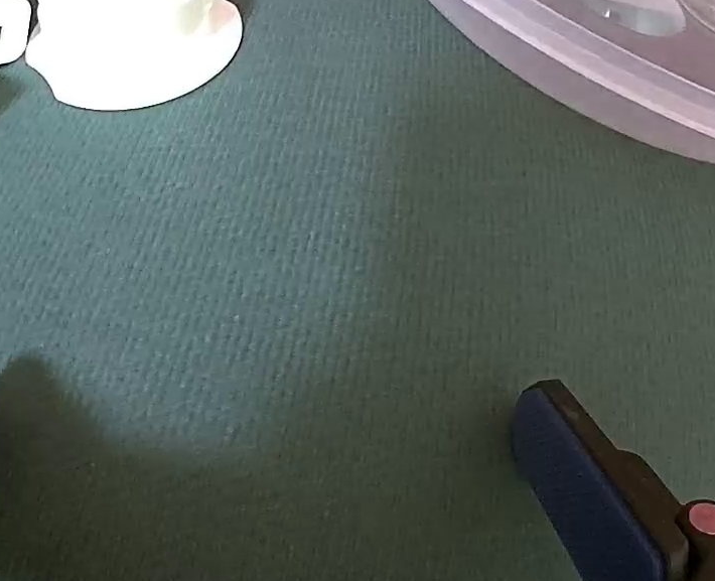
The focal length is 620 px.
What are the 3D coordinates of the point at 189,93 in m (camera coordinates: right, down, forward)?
(-0.044, -0.053, 0.156)

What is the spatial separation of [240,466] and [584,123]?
134mm

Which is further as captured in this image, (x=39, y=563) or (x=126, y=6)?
(x=126, y=6)

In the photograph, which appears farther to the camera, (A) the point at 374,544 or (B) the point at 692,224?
(B) the point at 692,224

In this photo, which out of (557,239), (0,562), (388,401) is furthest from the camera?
(557,239)

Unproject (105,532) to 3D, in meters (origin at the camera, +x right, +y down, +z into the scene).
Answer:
(-0.043, 0.045, 0.100)

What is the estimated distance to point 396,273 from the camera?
0.14 meters

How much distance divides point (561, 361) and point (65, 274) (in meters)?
0.11

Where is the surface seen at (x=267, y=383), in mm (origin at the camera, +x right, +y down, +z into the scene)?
(-17, 18, 120)

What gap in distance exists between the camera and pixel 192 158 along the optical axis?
14.5 cm

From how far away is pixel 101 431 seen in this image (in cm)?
11.0

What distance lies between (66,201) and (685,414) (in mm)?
154

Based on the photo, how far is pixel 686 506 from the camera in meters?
0.07

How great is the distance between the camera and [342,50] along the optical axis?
172 mm

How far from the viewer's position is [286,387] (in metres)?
0.12

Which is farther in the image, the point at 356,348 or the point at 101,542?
the point at 356,348

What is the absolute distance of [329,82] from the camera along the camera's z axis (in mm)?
165

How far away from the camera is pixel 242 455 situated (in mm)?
112

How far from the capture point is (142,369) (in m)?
0.12

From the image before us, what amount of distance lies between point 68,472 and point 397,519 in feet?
0.20

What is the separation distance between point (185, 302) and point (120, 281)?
0.01 meters

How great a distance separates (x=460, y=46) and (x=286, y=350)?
0.372ft

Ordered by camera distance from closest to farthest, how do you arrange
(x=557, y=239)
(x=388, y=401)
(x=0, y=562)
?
(x=0, y=562) → (x=388, y=401) → (x=557, y=239)
